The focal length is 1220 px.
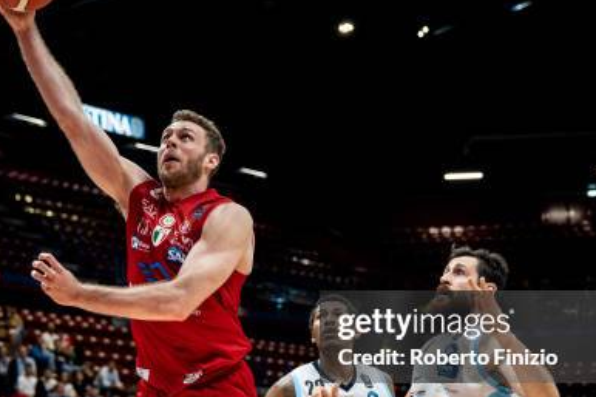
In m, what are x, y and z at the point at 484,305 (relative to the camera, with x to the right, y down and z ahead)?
(0.80, 0.46, 5.30)

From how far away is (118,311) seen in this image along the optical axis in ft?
12.4

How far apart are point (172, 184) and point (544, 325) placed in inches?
889

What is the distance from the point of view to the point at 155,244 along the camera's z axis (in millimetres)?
4464

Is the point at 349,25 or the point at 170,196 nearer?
the point at 170,196

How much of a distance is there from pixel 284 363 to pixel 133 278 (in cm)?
2067

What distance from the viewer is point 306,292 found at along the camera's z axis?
2736 centimetres

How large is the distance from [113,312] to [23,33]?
1.37 m

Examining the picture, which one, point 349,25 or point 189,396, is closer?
point 189,396

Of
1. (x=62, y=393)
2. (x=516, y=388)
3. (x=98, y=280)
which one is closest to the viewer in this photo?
(x=516, y=388)

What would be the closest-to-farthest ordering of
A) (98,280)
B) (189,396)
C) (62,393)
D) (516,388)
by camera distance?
(189,396), (516,388), (62,393), (98,280)

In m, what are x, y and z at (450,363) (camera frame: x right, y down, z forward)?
(0.65, 0.71, 5.25)

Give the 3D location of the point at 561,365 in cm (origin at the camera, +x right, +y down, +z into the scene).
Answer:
(541, 343, 2526)

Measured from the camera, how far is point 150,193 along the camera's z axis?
461cm

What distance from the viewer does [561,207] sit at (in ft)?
102

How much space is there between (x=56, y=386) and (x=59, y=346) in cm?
220

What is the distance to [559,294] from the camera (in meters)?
27.1

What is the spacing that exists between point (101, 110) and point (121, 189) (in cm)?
2074

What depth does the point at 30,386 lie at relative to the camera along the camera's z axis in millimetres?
17025

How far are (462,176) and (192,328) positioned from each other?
1045 inches

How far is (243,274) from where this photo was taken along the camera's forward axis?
4607mm

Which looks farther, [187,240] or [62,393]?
[62,393]

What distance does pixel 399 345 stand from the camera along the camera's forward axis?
24.2m
